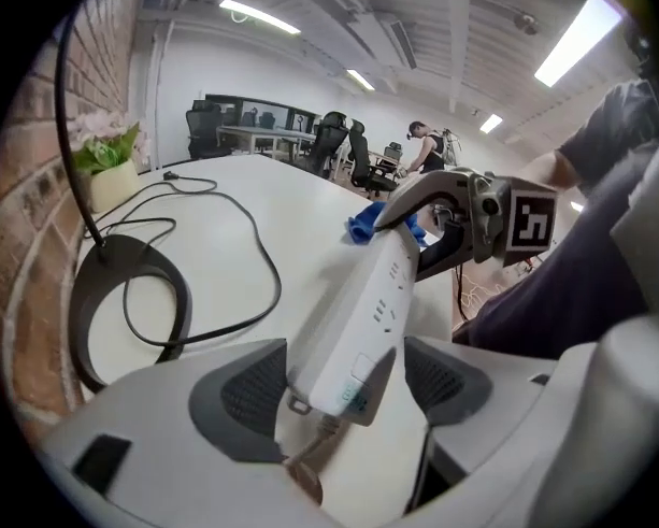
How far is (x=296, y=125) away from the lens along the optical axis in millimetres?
3398

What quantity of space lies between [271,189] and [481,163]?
4.838 m

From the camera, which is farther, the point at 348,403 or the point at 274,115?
the point at 274,115

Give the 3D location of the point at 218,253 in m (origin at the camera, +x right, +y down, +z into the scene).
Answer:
(-0.135, -0.012, 0.180)

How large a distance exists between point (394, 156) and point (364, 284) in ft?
14.988

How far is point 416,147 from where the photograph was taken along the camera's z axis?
3.355m

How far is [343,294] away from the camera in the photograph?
0.114 m

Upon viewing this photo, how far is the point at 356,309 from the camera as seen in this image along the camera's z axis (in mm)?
99

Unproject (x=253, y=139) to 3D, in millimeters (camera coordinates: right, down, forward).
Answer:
(-1048, -1637, 1746)

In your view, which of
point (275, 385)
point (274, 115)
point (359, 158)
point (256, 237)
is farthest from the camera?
point (274, 115)

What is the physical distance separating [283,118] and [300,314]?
4.766 metres

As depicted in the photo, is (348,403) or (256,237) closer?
(348,403)

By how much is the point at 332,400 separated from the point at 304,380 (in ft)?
0.058

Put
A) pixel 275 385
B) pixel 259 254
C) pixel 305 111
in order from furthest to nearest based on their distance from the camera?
pixel 305 111 → pixel 259 254 → pixel 275 385

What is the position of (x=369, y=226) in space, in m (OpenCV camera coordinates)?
(0.068, -0.065, 0.271)

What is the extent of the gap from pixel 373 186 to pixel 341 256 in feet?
6.755

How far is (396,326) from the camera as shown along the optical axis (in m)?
0.112

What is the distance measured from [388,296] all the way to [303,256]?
12.7 cm

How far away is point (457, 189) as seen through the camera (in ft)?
0.414

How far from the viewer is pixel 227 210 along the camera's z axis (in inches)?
9.80

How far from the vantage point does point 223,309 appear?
0.445 feet

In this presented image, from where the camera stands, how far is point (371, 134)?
3.752 m

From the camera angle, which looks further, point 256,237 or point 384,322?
point 256,237
